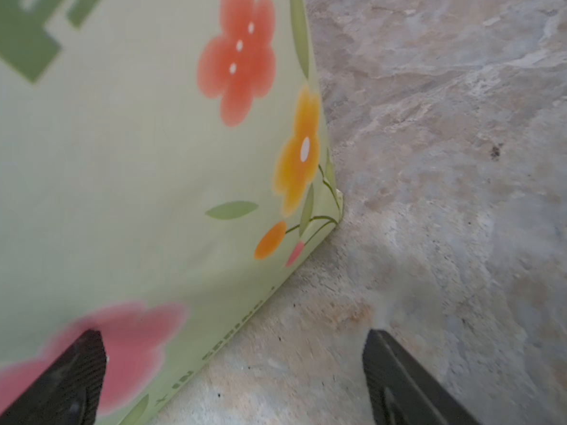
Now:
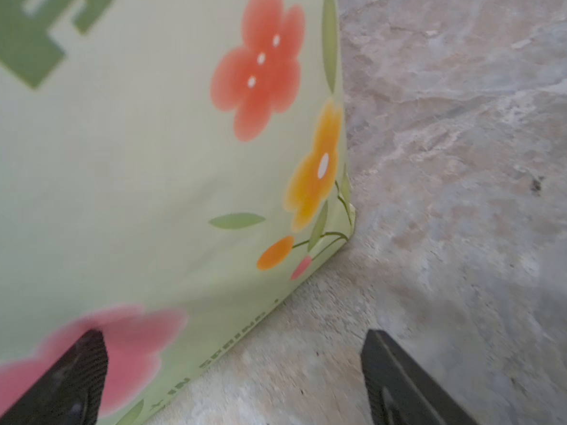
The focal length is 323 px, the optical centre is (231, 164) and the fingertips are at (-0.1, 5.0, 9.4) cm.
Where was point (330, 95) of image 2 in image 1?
[305, 80]
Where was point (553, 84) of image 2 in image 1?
[518, 58]
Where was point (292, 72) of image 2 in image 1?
[268, 58]
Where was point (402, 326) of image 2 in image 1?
[370, 278]
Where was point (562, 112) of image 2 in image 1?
[524, 84]
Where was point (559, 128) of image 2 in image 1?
[519, 99]
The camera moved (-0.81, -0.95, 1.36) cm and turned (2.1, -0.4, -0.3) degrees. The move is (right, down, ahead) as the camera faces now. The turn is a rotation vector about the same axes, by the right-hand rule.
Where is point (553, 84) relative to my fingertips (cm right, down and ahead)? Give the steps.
Match in image 1: (518, 58)
Lens distortion: small
With the camera's turn undone = (518, 58) rotated by (-2.1, 0.4, 0.3) degrees = (519, 72)
Parallax in x = 519 − 553 = -34 px
Pixels from centre = 519 − 231 = 288 px
Depth = (focal length × move right − pixels from centre × move ahead) / parallax = (323 × (-0.81) − 288 × 1.36) / (-34) = (-261.63 − 391.68) / (-34) = -653.31 / (-34) = 19.2 cm
Right of the camera ≈ 19.2 cm
Down from the camera ≈ -4.5 cm
Offset = (right, down, depth) − fingertips = (19.2, -4.5, 19.2) − (-0.1, 5.0, 9.4) = (19.3, -9.5, 9.8) cm
Between the fingers? no
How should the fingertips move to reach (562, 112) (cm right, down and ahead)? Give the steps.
Match in image 1: (524, 84)
Lens distortion: small
With the camera's turn undone = (524, 84) rotated by (-2.1, 0.4, 0.3) degrees = (526, 98)
Parallax in x = 526 − 562 = -36 px
Pixels from centre = 526 − 231 = 295 px
Depth = (focal length × move right − pixels from centre × move ahead) / parallax = (323 × (-0.81) − 295 × 1.36) / (-36) = (-261.63 − 401.2) / (-36) = -662.83 / (-36) = 18.4 cm
Right of the camera ≈ 18.9 cm
Down from the camera ≈ -2.8 cm
Offset = (right, down, depth) − fingertips = (18.9, -2.8, 18.4) − (-0.1, 5.0, 9.4) = (19.0, -7.8, 9.0) cm
Between the fingers? no
